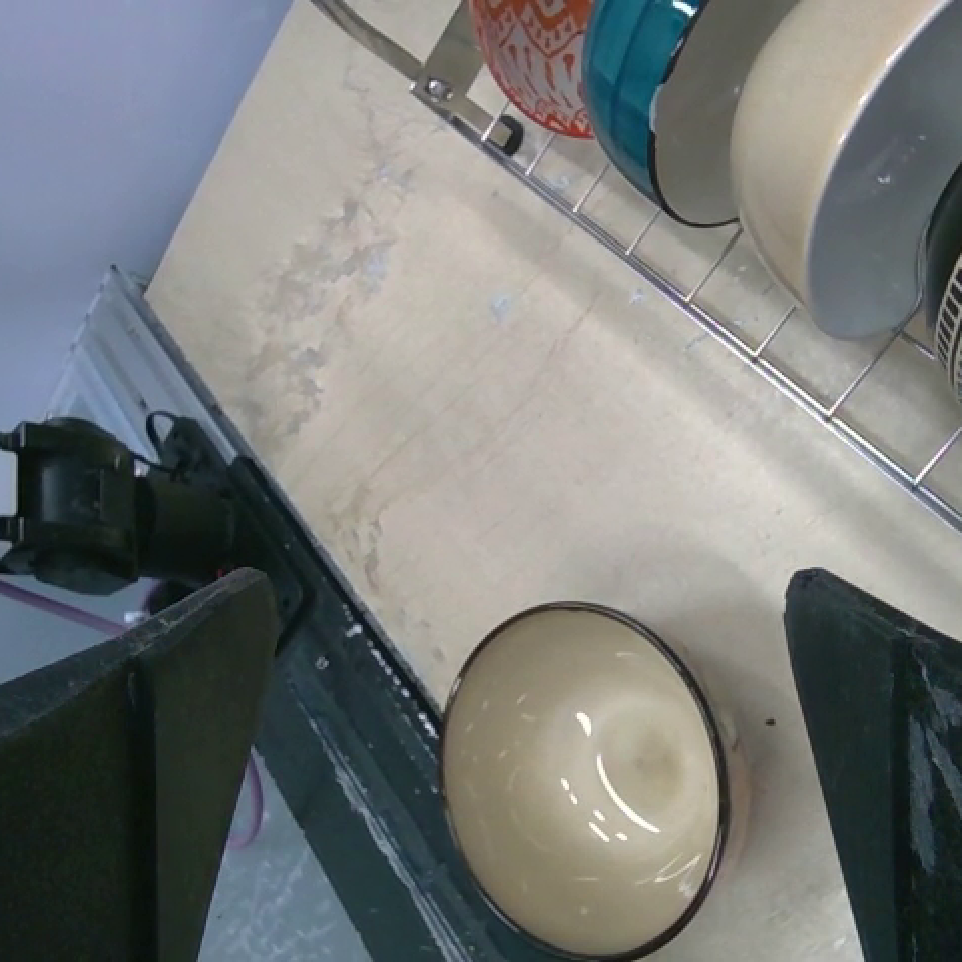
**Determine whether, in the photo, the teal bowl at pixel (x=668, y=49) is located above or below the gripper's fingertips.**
above

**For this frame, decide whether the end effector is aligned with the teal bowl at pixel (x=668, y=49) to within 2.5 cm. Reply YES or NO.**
NO

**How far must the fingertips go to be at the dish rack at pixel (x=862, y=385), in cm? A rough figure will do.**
24 cm

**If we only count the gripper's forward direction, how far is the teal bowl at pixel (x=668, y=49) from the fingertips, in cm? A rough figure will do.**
18 cm

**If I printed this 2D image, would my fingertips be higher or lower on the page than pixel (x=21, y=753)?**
higher

